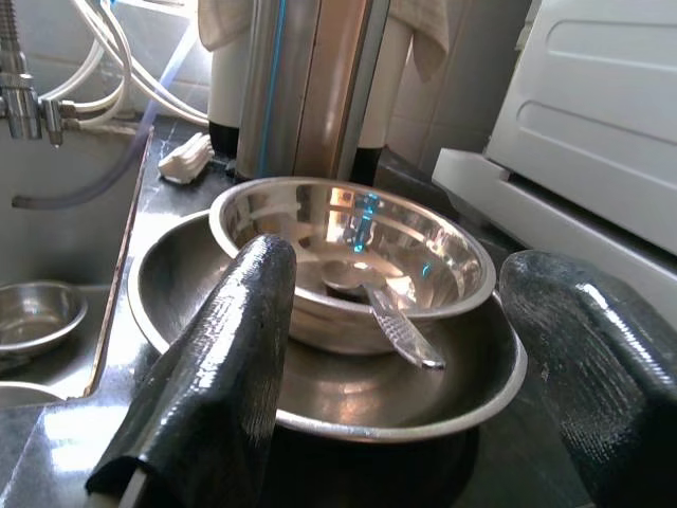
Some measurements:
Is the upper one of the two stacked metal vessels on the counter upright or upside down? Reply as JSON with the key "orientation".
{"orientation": "upright"}

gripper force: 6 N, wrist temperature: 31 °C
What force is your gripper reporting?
My gripper is reporting a force of 6 N.

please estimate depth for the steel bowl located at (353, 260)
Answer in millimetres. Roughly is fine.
260

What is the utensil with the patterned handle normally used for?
It is a spoon, normally used for eating, stirring or serving food.

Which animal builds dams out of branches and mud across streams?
Beavers build dams out of branches and mud.

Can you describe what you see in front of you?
My two dark gripper fingers are in front of a stack of two shiny metal bowls with a spoon on a dark kitchen counter, beside a sink with more metalware in it.

